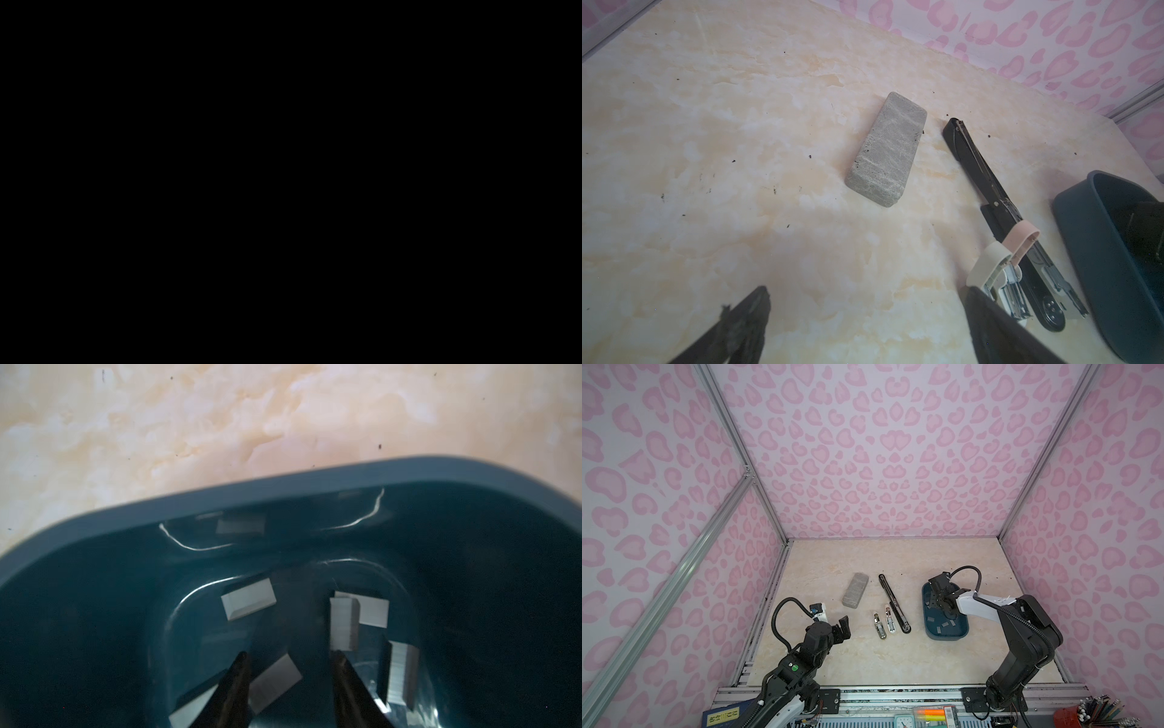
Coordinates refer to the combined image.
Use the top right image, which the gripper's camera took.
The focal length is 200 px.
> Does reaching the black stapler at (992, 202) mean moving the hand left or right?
Right
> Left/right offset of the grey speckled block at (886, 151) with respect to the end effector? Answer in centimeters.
Right 2.8 cm
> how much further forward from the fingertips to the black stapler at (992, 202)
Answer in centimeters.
About 17.9 cm
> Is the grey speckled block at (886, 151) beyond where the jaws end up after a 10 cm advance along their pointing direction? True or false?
True
